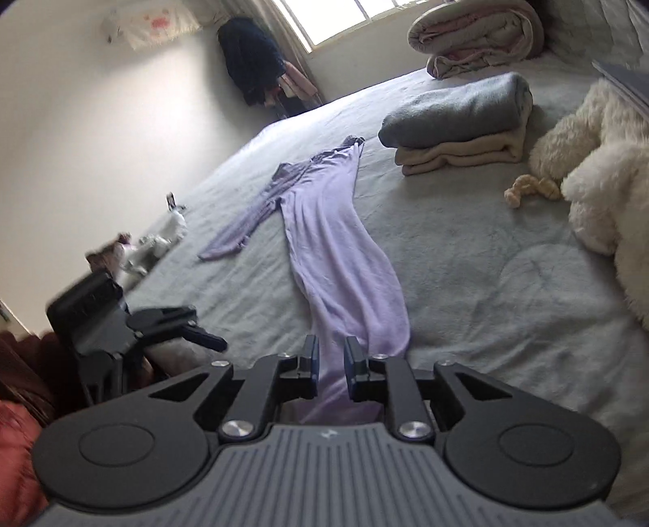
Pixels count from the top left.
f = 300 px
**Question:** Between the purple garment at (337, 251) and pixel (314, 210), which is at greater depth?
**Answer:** pixel (314, 210)

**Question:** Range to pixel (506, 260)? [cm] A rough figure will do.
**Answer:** 21 cm

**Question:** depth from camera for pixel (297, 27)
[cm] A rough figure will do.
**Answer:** 228 cm

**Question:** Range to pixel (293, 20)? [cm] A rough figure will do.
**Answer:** 223 cm

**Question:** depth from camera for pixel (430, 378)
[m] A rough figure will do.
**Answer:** 0.09 m

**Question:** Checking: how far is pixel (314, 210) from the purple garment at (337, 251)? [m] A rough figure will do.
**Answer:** 0.15 m

